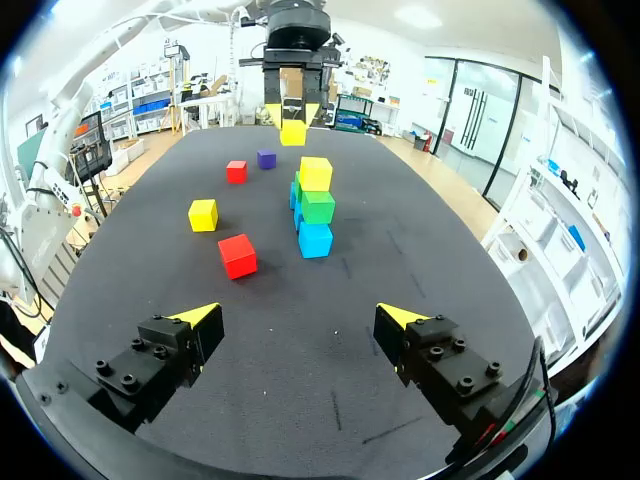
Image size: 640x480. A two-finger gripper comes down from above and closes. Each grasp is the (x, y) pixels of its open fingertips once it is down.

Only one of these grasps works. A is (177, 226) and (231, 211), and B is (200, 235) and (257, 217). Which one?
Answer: A

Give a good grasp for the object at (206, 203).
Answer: [[186, 221], [224, 220]]

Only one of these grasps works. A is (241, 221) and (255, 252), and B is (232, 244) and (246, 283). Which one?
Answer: B

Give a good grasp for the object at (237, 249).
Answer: [[214, 270], [261, 254]]

